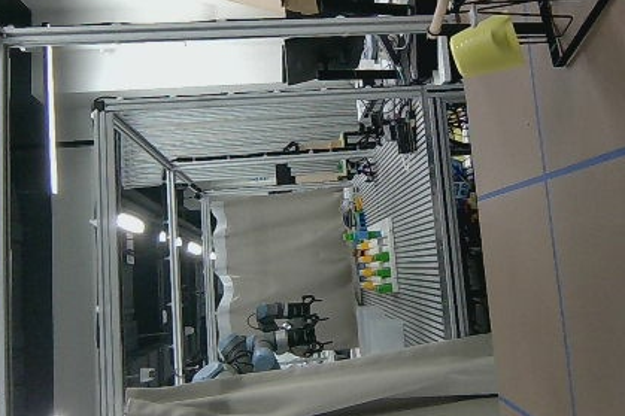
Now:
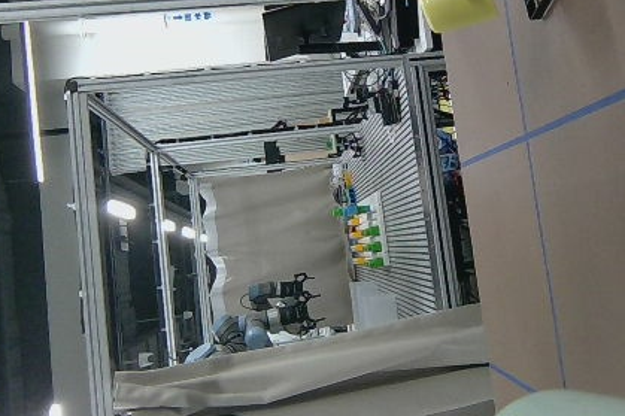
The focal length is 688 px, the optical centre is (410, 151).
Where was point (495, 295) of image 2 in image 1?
[508, 330]
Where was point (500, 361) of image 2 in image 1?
[510, 395]
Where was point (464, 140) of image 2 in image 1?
[482, 176]
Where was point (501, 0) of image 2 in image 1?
[526, 47]
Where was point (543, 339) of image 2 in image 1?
[555, 375]
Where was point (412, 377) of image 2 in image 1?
[419, 406]
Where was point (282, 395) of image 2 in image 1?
out of view
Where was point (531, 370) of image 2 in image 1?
[542, 405]
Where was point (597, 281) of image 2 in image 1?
[611, 321]
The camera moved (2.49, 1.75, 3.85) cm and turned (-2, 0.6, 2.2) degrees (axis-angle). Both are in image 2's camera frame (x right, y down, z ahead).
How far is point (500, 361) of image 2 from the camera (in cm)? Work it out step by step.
In image 1: (510, 395)
Lens distortion: small
With the camera's turn undone = (510, 395) rotated by (2, -0.6, -2.2) degrees = (510, 364)
Disparity in x = 510 - 500 = 10 px
Pixels from centre = 510 - 410 = 100 px
Depth = (focal length × move right - pixels from centre × move ahead) / disparity = (688 × 2.49 - 100 × 3.85) / 10 = (1713.12 - 385) / 10 = 1328.12 / 10 = 132.8 cm
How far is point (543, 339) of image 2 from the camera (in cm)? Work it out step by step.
In image 1: (555, 375)
Lens distortion: small
With the camera's turn undone = (555, 375) rotated by (2, -0.6, -2.2) degrees = (554, 343)
Disparity in x = 554 - 543 = 11 px
Pixels from centre = 554 - 410 = 144 px
Depth = (focal length × move right - pixels from centre × move ahead) / disparity = (688 × 2.49 - 144 × 3.85) / 11 = (1713.12 - 554.4) / 11 = 1158.72 / 11 = 105.3 cm
